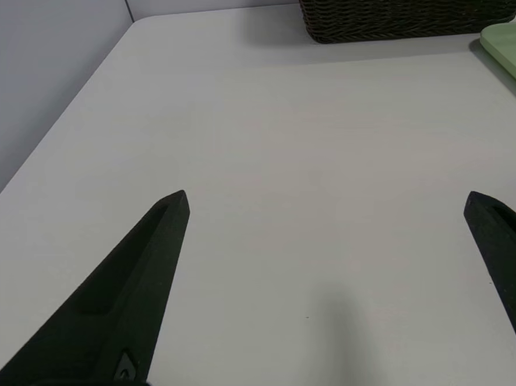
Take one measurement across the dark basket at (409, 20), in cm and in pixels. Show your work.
True size ≈ 22.8 cm
Edges: (304, 22), (506, 22)
Size in the image = 506 - 304 = 202 px
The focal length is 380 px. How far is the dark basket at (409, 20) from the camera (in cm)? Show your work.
Depth = focal length · true size / size in the image = 380 · 22.8 / 202 = 42.9 cm
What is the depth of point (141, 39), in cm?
49.8
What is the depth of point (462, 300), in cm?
19.5
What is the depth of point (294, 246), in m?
0.229
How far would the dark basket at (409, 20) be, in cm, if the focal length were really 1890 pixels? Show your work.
Depth = focal length · true size / size in the image = 1890 · 22.8 / 202 = 213.3 cm
